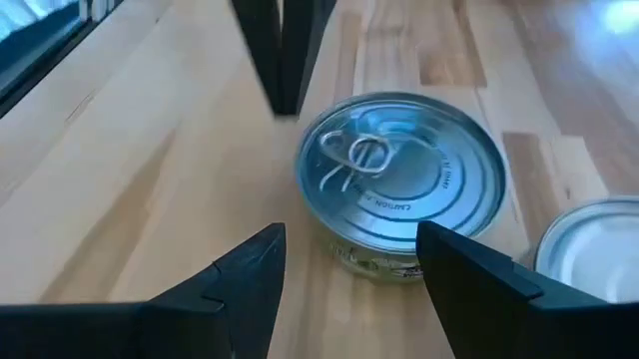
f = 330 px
<question>Tell me how to nudge the arm so it's aiming right at the can at (x=589, y=244).
A) left by 7.4 centimeters; down by 0.0 centimeters
B) right by 7.4 centimeters; down by 0.0 centimeters</question>
<answer>B</answer>
<question>Looking down the gripper's axis, how far ahead of the tips is the green-labelled silver-topped tuna tin at (x=400, y=166)?
A) 2.1 centimeters
B) 4.1 centimeters
C) 7.9 centimeters</question>
<answer>B</answer>
<question>In this picture, the green-labelled silver-topped tuna tin at (x=400, y=166) is left of the gripper or right?
A) left
B) right</question>
<answer>B</answer>
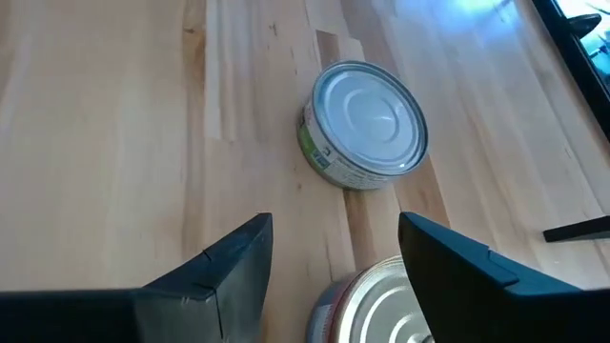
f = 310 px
<question>Tell me how to nudge the arm so it's aiming right at the can at (x=360, y=127).</question>
<answer>right by 2.0 centimeters; up by 1.4 centimeters</answer>
<question>Looking down the gripper's axis, how far ahead of the tips is the can at (x=360, y=127)?
A) 9.4 centimeters
B) 2.1 centimeters
C) 20.0 centimeters
D) 4.4 centimeters</question>
<answer>A</answer>
